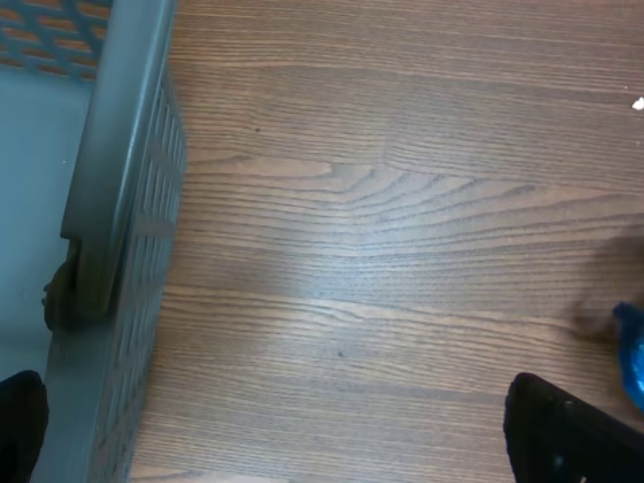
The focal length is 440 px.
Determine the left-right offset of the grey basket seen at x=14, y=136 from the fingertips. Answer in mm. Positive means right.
-231
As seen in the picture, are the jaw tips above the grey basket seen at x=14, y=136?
no
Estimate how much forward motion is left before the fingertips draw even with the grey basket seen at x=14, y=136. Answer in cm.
31.8
